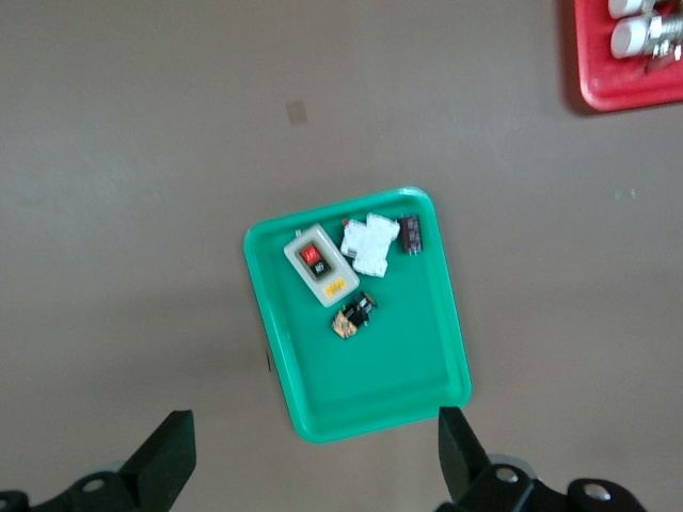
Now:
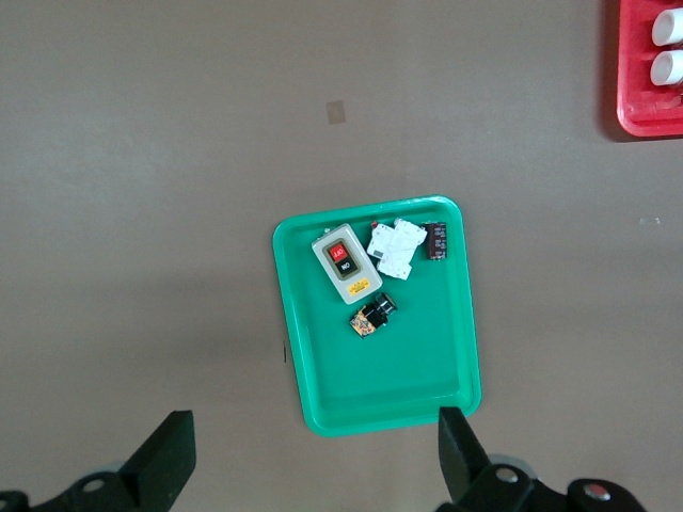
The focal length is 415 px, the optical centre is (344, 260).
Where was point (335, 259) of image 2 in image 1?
[309, 262]
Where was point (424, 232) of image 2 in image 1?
[397, 226]
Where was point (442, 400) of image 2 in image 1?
[433, 396]
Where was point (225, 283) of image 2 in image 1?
[200, 296]
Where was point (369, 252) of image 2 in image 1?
[343, 251]
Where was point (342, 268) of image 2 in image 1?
[316, 270]
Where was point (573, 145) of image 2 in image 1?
[541, 125]
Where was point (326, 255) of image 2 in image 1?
[298, 259]
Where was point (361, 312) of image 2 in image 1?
[341, 313]
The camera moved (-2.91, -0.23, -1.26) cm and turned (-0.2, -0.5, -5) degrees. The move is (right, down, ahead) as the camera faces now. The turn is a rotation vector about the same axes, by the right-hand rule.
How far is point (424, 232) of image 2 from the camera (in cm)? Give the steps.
Same point in image 1: (397, 226)
Lens distortion: small
With the camera's turn undone = (397, 226) rotated by (0.2, 0.5, 5) degrees = (404, 229)
Shift in x = 404 - 424 = -20 px
Pixels from centre = 404 - 344 = 60 px
Depth = (focal length * move right - pixels from centre * move ahead) / shift = (415 * (-2.91) - 60 * (-1.26)) / (-20) = (-1207.65 - (-75.6)) / (-20) = -1132.05 / (-20) = 56.6 cm
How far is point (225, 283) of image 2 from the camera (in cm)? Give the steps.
Same point in image 1: (200, 296)
Lens distortion: small
With the camera's turn undone = (200, 296) rotated by (0.2, 0.5, 5) degrees = (202, 282)
Shift in x = 202 - 225 = -23 px
Pixels from centre = 202 - 344 = -142 px
Depth = (focal length * move right - pixels from centre * move ahead) / shift = (415 * (-2.91) - (-142) * (-1.26)) / (-23) = (-1207.65 - 178.92) / (-23) = -1386.57 / (-23) = 60.3 cm
